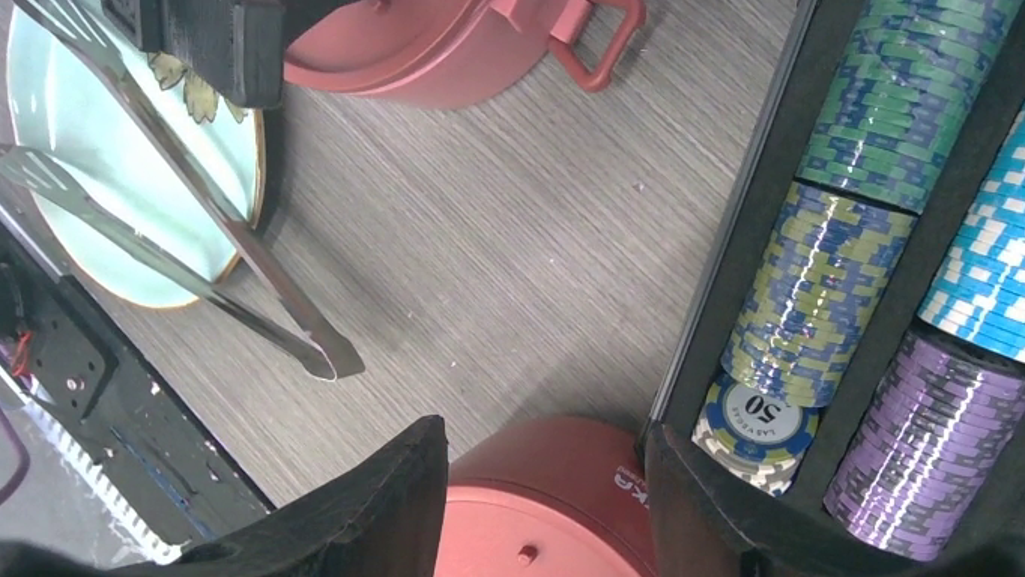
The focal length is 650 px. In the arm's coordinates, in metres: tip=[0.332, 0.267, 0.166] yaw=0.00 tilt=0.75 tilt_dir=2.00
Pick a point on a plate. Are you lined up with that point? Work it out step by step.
Plate: pixel (93, 137)
Where the gripper would land if it went straight down: (674, 334)
Error right in the image ≈ -0.350 m
Error up in the image ≈ 0.101 m
Image right, in the arm's axes = (cos(yaw), sin(yaw)) = (cos(0.00), sin(0.00)) = (1.000, 0.000)
Image up, in the arm's axes = (-sin(yaw), cos(yaw)) = (0.000, 1.000)
Move = error right * image right + error up * image up = -0.350 * (1.000, 0.000) + 0.101 * (0.000, 1.000) = (-0.350, 0.101) m
Target = tip + move = (0.332, 0.267) + (-0.350, 0.101) = (-0.018, 0.368) m
Distance to move = sqrt((-0.350)^2 + 0.101^2) = 0.364 m
Lined up (within 0.02 m)? 0.364 >= 0.02, so no
